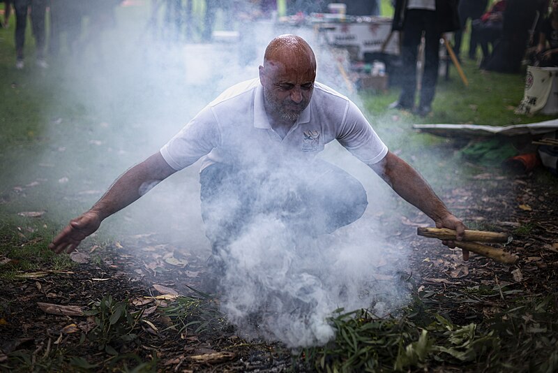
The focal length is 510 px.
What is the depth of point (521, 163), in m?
5.164
